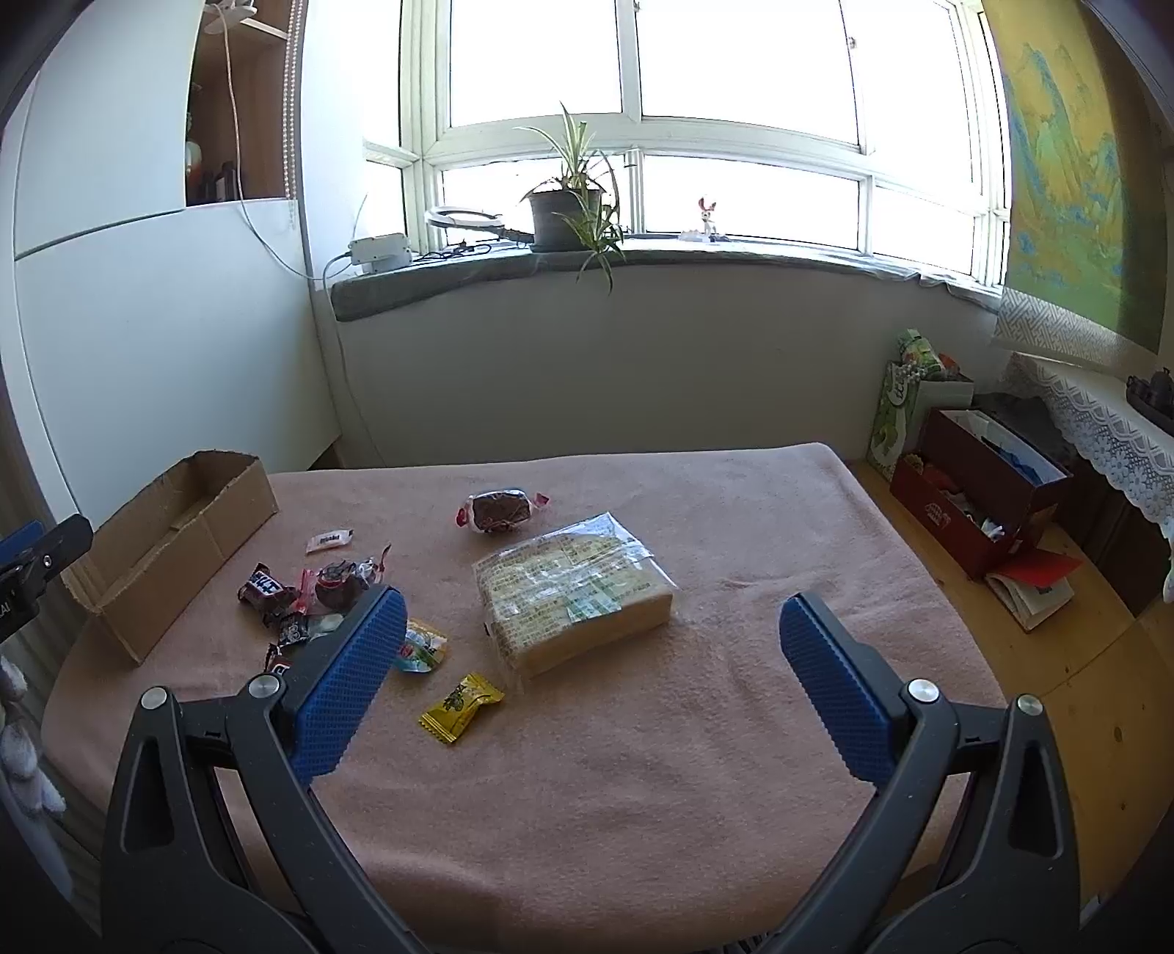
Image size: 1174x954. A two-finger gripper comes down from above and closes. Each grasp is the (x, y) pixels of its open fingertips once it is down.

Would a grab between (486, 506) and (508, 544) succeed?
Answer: Yes

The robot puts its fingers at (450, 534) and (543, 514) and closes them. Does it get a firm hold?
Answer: Yes

